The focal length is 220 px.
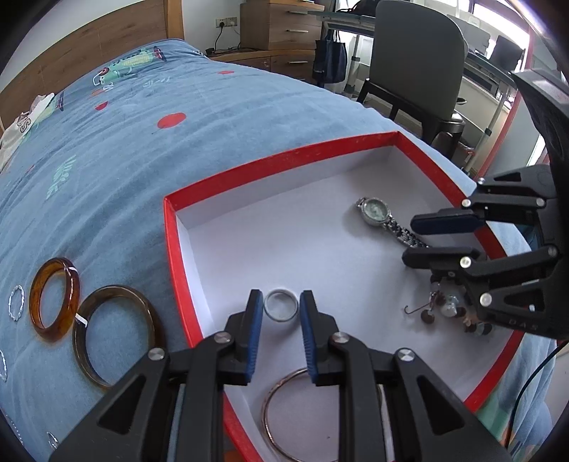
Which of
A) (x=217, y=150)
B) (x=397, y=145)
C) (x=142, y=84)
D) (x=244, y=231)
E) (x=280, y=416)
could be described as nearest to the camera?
(x=280, y=416)

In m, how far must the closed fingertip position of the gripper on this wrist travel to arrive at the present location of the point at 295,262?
0.024

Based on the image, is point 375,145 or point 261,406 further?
point 375,145

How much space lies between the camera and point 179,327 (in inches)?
4.31

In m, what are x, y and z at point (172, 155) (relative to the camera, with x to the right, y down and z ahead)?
(-0.113, -0.087, 0.194)

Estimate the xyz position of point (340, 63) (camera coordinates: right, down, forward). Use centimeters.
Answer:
(40.9, -121.9, 110.5)

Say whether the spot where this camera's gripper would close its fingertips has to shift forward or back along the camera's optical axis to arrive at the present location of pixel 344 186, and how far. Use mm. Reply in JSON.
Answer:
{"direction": "forward", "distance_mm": 44}

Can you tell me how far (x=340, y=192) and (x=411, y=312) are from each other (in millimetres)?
107

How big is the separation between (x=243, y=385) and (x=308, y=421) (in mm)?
57

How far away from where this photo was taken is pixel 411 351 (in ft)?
0.211

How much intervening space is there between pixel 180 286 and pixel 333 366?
0.075 m

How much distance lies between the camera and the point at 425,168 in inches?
6.05

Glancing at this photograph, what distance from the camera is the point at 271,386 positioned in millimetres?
98

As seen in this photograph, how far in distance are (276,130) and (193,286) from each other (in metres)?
0.183

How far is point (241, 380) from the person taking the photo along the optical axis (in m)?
0.066

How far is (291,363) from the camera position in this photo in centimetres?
10.5

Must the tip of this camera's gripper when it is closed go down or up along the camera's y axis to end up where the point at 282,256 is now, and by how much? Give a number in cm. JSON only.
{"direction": "up", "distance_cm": 2.4}

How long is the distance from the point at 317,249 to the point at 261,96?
27.3 centimetres

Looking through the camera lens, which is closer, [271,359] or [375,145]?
[271,359]

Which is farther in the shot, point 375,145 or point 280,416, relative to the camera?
point 375,145

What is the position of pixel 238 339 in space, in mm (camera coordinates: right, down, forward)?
(-16, 38, 77)

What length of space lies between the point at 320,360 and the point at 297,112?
0.890ft

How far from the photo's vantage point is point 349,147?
16.0 centimetres

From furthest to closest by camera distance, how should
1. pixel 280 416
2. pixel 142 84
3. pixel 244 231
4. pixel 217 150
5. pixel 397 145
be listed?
pixel 142 84
pixel 217 150
pixel 397 145
pixel 244 231
pixel 280 416

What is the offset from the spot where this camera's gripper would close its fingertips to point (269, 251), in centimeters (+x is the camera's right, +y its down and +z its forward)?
(-0.8, -2.7, 1.2)

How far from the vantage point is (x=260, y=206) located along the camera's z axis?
0.528 ft

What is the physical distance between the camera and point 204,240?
144 mm
